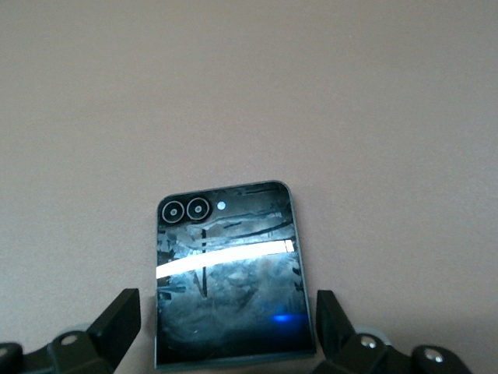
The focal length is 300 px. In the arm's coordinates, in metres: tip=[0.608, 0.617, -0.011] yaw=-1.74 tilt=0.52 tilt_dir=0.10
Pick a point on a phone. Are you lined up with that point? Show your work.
Phone: at (232, 305)
Spot straight below the gripper: (231, 297)
Gap right in the image ≈ 0.006 m
Gap up in the image ≈ -0.004 m
Image right, in the arm's axes = (cos(yaw), sin(yaw)) = (cos(-1.74), sin(-1.74)) = (-0.168, -0.986)
Image up, in the arm's axes = (-sin(yaw), cos(yaw)) = (0.986, -0.168)
Move = gap right · image right + gap up · image up = 0.006 · (-0.168, -0.986) + (-0.004) · (0.986, -0.168) = (-0.005, -0.005) m
New position = tip + move = (0.608, 0.617) + (-0.005, -0.005) = (0.603, 0.612) m
Distance to move = √((-0.005)² + (-0.005)²) = 0.007 m
Lined up (within 0.02 m)? 0.007 < 0.02, so yes
